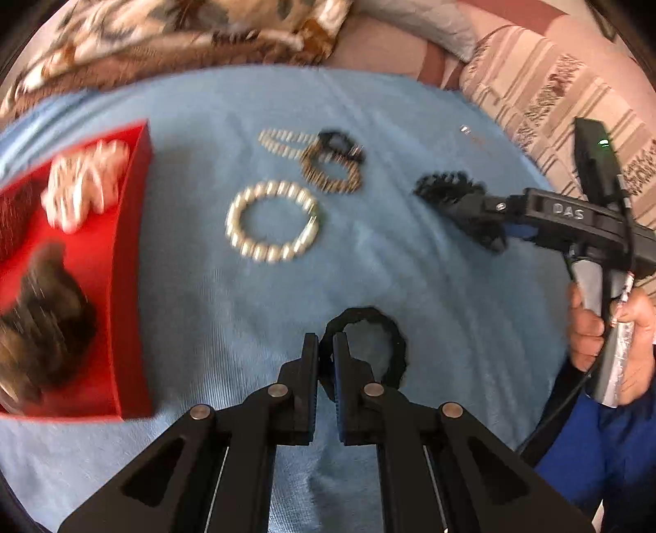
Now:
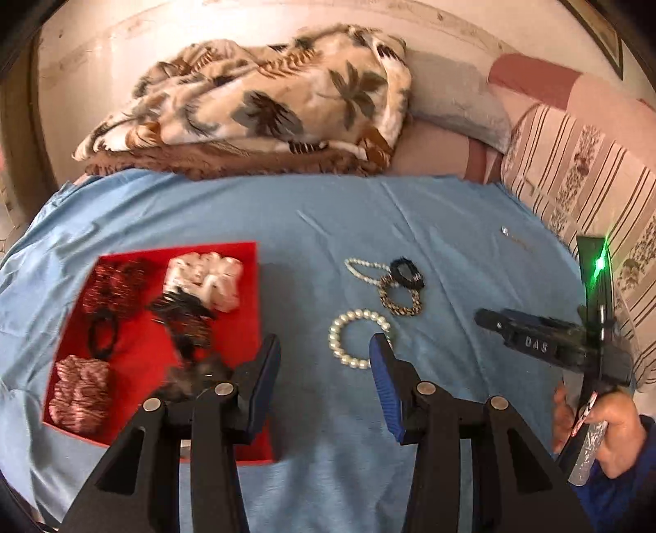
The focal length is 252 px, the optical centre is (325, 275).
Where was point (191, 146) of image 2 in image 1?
[105, 59]
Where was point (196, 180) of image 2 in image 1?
[107, 93]
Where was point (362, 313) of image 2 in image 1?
[275, 186]
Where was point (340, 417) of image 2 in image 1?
[238, 339]
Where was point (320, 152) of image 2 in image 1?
[248, 43]
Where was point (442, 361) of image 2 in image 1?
[393, 255]
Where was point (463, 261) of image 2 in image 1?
[415, 145]
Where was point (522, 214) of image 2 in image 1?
[484, 121]
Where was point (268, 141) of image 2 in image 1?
[188, 36]
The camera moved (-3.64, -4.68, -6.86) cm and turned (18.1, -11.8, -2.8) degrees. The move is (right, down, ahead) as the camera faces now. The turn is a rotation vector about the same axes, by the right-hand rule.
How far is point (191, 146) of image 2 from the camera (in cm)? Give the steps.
In image 1: (105, 59)
Lens distortion: too large to triangulate
Depth ≈ 43.8 cm
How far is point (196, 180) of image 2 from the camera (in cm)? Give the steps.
In image 1: (107, 93)
Lens distortion: too large to triangulate
Depth ≈ 46.6 cm
